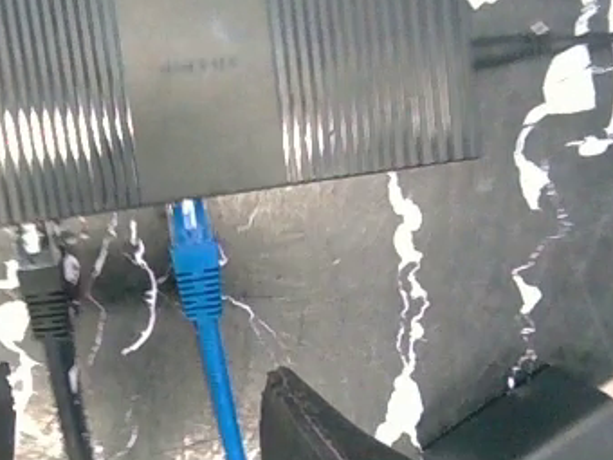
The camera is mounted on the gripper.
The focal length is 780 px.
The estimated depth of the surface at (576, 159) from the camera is 251 millimetres.
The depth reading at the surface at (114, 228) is 226 millimetres.
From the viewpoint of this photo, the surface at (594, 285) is 256 millimetres away.
